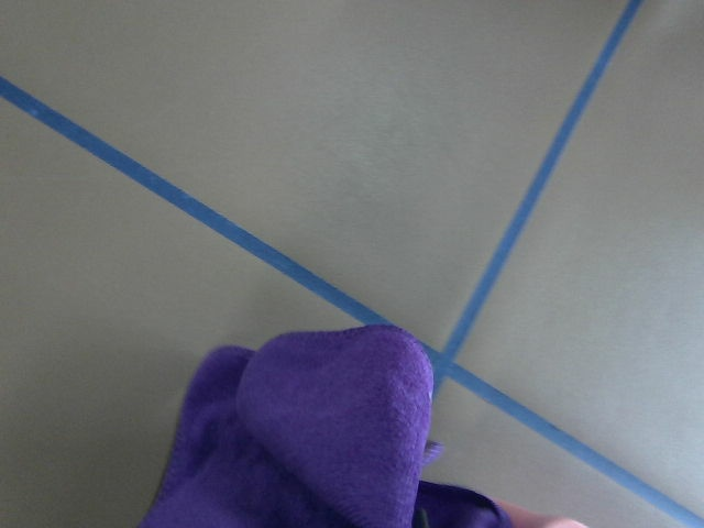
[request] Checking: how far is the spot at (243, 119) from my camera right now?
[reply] Roughly 326 mm from the viewpoint.
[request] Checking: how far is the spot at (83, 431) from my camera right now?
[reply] Roughly 272 mm from the viewpoint.
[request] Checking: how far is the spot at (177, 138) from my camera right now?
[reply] Roughly 314 mm from the viewpoint.
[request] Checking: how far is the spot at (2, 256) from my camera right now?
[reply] Roughly 278 mm from the viewpoint.
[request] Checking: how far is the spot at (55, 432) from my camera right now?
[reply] Roughly 269 mm from the viewpoint.
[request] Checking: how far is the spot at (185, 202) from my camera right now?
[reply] Roughly 308 mm from the viewpoint.
